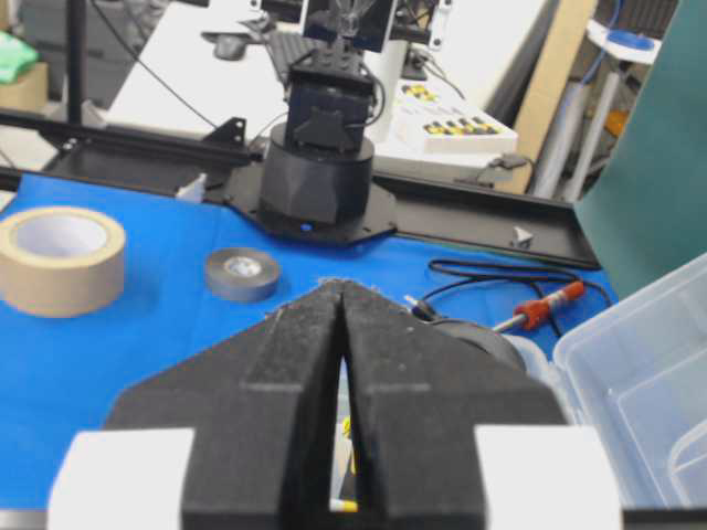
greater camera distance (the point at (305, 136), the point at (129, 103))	The point at (129, 103).
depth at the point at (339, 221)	75.2 cm.
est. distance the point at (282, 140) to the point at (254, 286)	17.6 cm.
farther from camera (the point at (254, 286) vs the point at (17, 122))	The point at (17, 122).
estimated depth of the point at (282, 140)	72.2 cm.
